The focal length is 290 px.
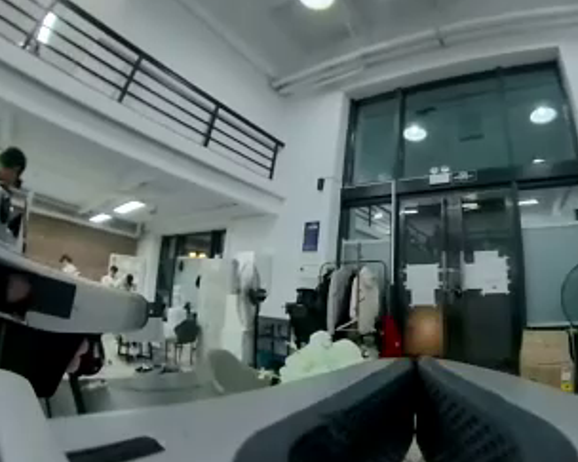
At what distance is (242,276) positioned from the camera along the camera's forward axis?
196.38 inches

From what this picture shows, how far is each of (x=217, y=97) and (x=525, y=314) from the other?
5.458 metres

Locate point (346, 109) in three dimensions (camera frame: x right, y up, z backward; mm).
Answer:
(937, 2226, -5038)

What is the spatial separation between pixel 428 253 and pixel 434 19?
13.126 feet

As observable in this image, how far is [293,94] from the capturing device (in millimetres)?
5822

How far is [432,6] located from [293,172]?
381.0cm

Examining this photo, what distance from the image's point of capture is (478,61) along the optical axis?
3.351 metres

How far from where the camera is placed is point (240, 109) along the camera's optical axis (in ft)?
16.513

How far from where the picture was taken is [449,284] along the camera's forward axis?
331.3 centimetres

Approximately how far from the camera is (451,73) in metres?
3.776

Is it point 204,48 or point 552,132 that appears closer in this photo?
point 552,132

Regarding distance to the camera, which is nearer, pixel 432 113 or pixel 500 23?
pixel 500 23

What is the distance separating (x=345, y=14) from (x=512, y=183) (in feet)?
12.827

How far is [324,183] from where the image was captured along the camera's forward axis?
186.48 inches

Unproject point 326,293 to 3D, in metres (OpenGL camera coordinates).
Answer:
(0.464, -0.841, -3.900)

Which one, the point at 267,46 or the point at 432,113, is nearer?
the point at 432,113

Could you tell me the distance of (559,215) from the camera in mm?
2444

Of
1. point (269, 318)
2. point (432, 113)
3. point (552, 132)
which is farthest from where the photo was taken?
point (269, 318)

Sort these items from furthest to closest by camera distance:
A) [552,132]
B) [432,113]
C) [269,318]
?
[269,318] > [432,113] > [552,132]

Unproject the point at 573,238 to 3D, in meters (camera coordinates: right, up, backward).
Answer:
(3.261, -0.130, -2.287)

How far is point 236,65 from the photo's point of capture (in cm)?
500.1

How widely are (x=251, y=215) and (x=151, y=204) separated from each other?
6.215ft

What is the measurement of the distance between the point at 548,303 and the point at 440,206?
195.9cm
